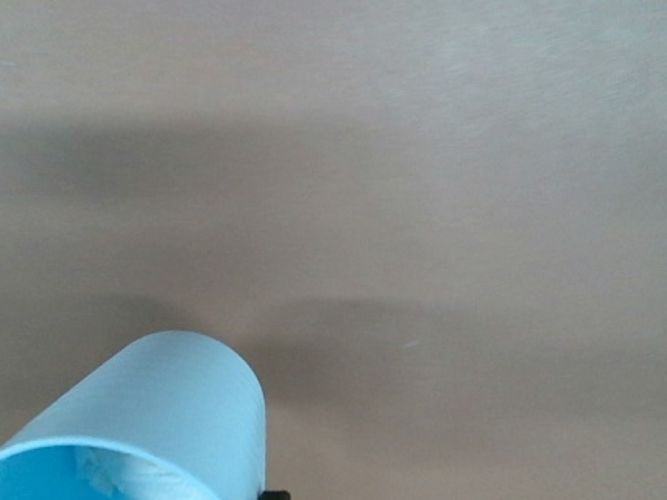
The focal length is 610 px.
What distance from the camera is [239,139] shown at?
0.804 ft

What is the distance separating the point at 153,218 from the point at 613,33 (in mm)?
193

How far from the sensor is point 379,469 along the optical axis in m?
0.281

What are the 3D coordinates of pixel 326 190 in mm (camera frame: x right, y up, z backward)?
(-3, 24, -250)

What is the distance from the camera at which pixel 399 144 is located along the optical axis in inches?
9.72

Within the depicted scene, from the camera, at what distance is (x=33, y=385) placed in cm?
26.8

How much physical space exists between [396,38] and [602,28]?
77mm

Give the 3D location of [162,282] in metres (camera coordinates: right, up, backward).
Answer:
(-0.074, -0.014, -0.258)

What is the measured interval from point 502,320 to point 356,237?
7.4 cm

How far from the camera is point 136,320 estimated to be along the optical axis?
262 mm

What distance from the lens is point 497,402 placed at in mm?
274

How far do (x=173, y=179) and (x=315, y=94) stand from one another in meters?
0.067

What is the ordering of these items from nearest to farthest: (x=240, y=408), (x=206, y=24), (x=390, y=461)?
(x=240, y=408), (x=206, y=24), (x=390, y=461)

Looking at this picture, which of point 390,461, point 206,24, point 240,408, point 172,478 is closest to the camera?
point 240,408

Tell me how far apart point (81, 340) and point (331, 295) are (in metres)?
0.114

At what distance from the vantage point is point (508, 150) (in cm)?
24.8

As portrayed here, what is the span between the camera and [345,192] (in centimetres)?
25.1

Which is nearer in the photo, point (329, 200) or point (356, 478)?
point (329, 200)

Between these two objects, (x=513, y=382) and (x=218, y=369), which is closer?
(x=218, y=369)

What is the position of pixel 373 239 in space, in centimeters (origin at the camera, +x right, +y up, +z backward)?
(1.6, 0.4, -25.6)

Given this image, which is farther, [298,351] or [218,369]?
[298,351]

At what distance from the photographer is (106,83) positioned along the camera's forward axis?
239mm

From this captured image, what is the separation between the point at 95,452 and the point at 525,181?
7.58 inches
